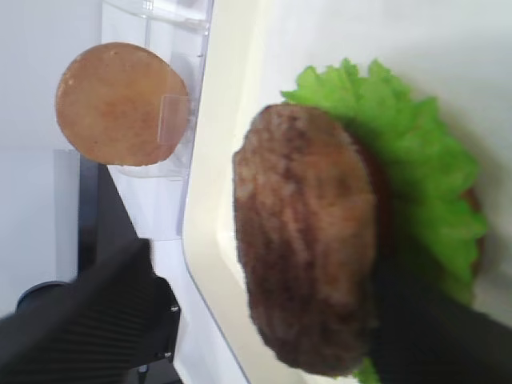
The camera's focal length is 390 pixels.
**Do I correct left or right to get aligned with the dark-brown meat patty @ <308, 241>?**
Right.

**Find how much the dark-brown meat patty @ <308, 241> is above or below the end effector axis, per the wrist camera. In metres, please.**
Up by 0.013 m.

